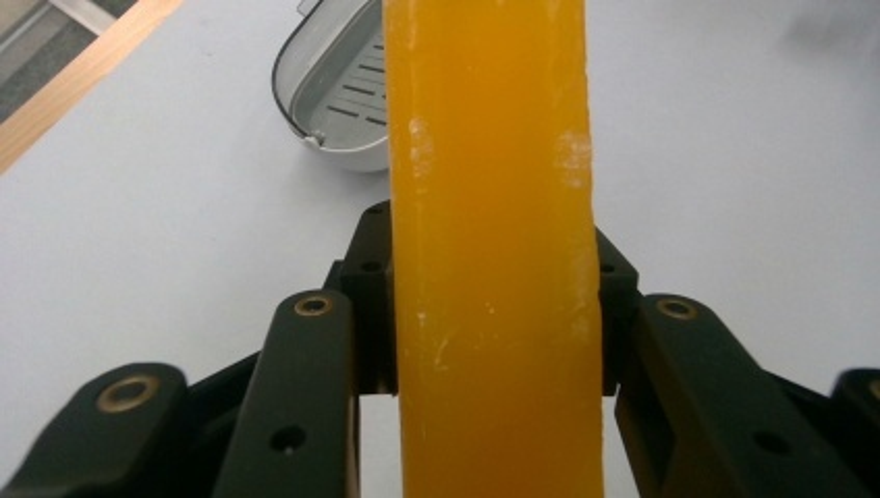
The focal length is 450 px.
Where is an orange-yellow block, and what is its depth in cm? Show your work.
Pixel: (497, 262)
Edge pixels: (395, 252), (594, 244)
Apparent size = sqrt((594 - 395)**2 + (252 - 244)**2) = 199 px
Real size ~ 3.4 cm
Depth = focal length * real size / apparent size = 450 * 3.4 / 199 = 7.7 cm
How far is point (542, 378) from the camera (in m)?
0.075
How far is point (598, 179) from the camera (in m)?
0.258
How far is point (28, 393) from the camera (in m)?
0.245
